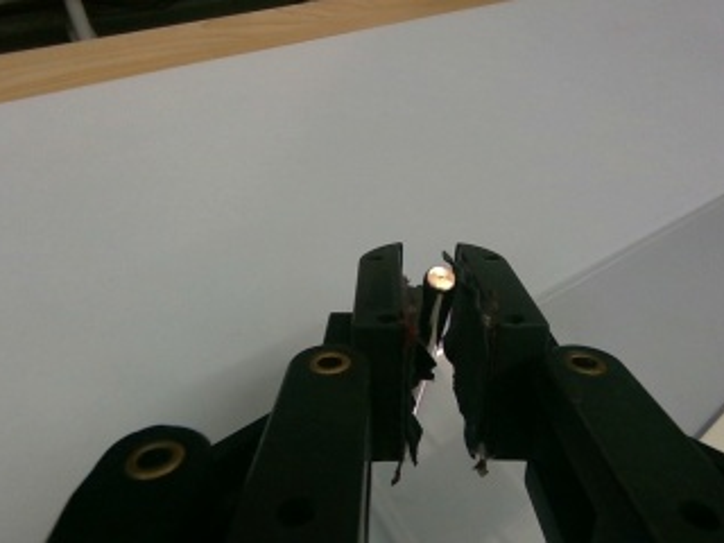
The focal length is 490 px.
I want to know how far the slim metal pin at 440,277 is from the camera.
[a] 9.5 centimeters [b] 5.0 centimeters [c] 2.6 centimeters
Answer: a
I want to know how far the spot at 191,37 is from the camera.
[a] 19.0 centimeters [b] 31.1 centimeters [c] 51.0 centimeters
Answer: b
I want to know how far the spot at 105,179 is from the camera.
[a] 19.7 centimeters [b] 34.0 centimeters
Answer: a
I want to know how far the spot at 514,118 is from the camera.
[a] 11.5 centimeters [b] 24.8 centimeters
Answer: b
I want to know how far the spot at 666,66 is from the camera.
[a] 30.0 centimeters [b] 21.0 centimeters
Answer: a
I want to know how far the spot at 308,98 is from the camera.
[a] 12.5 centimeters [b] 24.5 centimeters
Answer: b
